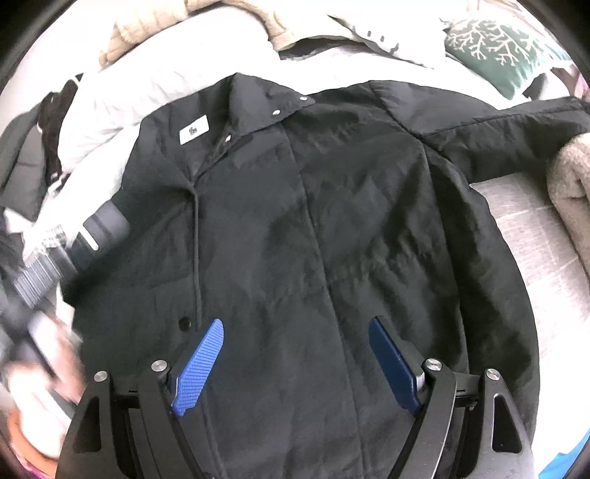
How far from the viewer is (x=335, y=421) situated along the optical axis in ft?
0.444

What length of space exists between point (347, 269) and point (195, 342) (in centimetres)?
12.9

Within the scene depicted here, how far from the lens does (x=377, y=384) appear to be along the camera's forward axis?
0.461 feet

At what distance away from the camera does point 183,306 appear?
0.640 feet

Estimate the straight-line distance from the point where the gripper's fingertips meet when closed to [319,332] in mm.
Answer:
48

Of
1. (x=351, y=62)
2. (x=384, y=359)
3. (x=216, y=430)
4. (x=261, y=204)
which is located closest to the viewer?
(x=384, y=359)

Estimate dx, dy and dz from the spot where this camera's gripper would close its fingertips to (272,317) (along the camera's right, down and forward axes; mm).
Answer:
(-21, 15, 51)

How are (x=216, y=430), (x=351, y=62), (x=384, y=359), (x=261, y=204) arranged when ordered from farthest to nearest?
(x=351, y=62)
(x=261, y=204)
(x=216, y=430)
(x=384, y=359)

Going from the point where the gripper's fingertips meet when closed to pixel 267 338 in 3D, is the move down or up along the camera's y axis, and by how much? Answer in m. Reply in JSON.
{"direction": "down", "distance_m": 0.032}

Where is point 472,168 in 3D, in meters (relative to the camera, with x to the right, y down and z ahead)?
(0.154, -0.075, 0.144)

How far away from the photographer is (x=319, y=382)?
151 millimetres

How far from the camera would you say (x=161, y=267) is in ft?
0.692

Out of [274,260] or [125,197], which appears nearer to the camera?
[274,260]

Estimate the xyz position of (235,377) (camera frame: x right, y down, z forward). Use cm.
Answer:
(-5.1, 10.2, 16.3)

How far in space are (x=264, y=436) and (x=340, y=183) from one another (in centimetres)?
22.7

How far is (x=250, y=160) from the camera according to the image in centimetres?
24.0

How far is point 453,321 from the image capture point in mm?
139

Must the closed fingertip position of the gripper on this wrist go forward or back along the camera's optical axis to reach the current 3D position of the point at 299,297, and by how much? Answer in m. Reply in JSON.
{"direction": "forward", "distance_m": 0.052}

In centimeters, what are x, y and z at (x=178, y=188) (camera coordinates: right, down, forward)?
(-14.8, -8.3, 25.0)

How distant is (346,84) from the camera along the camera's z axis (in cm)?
31.0

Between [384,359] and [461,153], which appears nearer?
[384,359]

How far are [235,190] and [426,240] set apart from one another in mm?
191

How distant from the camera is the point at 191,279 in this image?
0.665 feet

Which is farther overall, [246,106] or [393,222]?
[246,106]

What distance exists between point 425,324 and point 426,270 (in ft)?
0.141

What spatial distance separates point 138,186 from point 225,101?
19.4 centimetres

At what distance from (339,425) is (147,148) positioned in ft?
1.520
